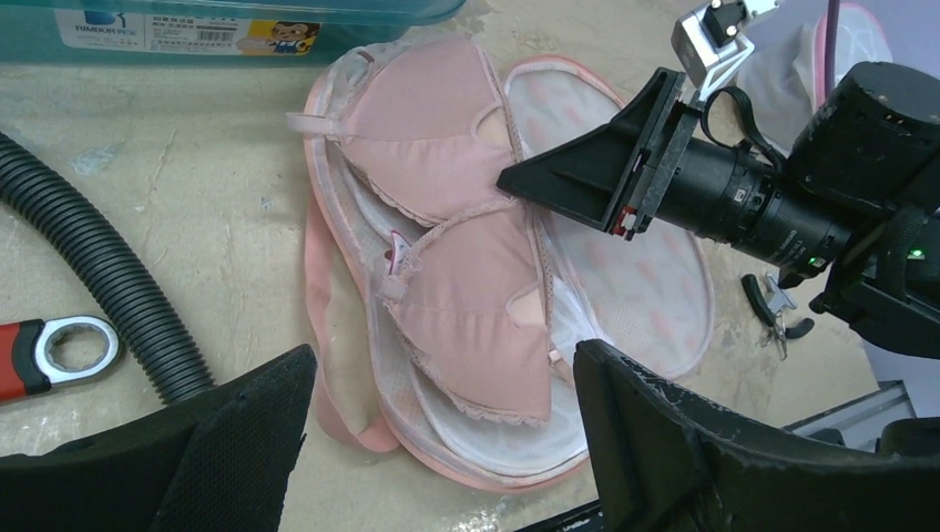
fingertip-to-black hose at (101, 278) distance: 186 millimetres
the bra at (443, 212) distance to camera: 305 millimetres
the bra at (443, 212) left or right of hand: left
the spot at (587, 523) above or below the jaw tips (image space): below
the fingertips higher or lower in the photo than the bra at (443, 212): lower
